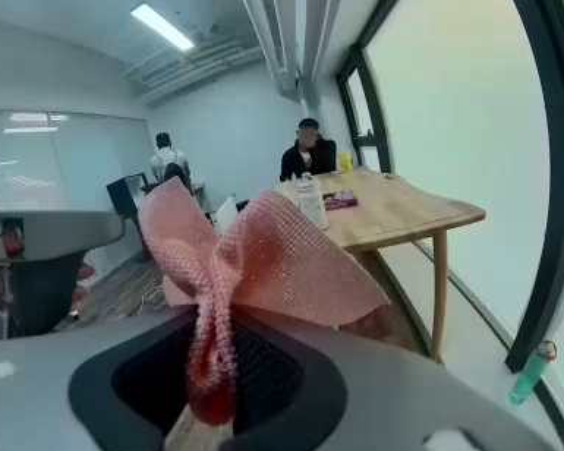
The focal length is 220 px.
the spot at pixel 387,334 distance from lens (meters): 1.16
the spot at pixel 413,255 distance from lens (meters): 1.62
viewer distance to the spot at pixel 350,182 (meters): 1.33
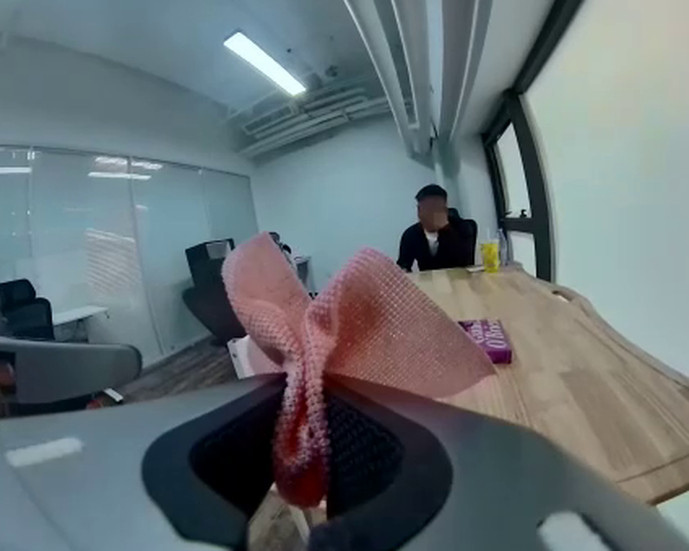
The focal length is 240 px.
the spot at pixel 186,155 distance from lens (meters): 2.59
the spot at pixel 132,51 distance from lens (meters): 1.35
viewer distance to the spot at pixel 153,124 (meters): 2.08
